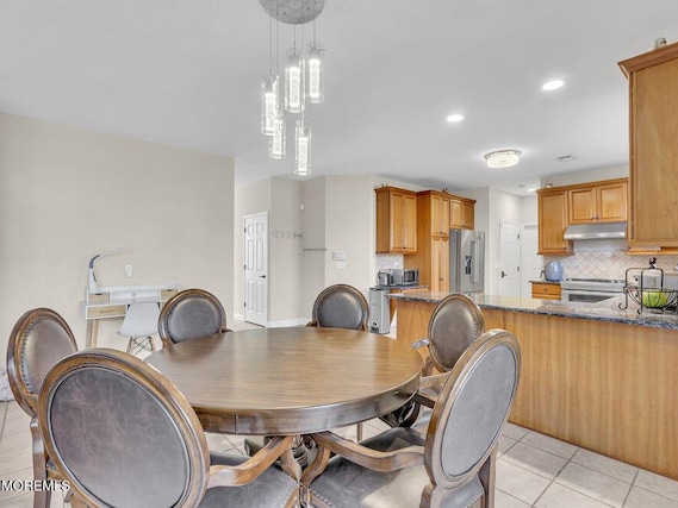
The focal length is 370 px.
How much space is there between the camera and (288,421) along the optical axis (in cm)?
114

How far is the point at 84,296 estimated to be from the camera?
369 cm

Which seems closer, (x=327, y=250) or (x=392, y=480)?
(x=392, y=480)

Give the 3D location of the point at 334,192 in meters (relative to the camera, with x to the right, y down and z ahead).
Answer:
(-0.08, -0.97, 5.88)

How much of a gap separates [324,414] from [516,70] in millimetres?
2650

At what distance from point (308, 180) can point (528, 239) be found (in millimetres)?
4719

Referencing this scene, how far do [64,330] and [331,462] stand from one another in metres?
1.33

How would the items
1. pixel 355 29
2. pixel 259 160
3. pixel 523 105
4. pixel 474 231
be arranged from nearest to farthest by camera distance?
pixel 355 29 → pixel 523 105 → pixel 259 160 → pixel 474 231

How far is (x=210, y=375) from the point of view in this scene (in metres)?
1.44

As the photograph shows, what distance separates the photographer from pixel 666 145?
78.3 inches

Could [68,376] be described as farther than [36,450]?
No

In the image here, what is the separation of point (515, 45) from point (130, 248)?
154 inches

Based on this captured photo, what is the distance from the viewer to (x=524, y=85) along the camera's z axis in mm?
2858

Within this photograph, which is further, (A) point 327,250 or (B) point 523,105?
(A) point 327,250

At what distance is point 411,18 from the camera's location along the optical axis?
2063mm

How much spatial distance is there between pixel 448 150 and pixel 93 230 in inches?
159

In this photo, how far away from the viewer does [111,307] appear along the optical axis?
3585 millimetres

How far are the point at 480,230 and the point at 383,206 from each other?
2.28 m

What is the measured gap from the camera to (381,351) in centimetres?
186

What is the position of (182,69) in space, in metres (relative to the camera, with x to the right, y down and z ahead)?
(-1.09, -1.29, 2.60)

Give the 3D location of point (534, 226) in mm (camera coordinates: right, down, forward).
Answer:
(3935, -550, 7591)

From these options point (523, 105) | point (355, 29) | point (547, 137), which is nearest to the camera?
point (355, 29)

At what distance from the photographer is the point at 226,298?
4.68 meters
